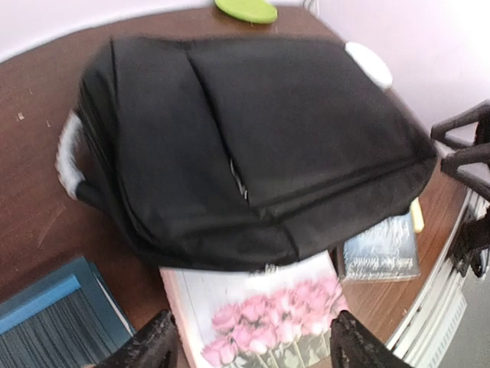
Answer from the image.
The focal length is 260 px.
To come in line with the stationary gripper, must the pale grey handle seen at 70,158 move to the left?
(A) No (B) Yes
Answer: A
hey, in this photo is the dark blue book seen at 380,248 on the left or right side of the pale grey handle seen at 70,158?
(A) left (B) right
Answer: B
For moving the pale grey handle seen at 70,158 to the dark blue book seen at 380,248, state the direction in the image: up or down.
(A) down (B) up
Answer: A
